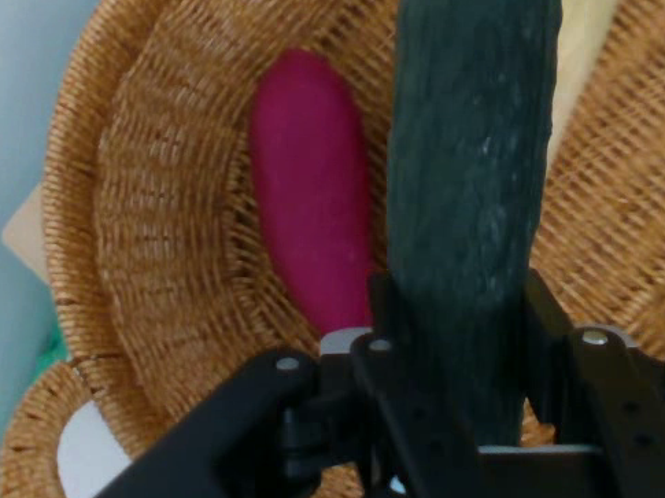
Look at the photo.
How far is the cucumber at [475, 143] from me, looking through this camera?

16.4 cm

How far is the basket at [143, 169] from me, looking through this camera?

33.1 cm

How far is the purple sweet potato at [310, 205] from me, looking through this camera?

30.5 cm

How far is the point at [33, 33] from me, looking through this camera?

46.9 cm

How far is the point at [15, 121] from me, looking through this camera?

48.4 cm

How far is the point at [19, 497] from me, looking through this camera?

25.1 cm

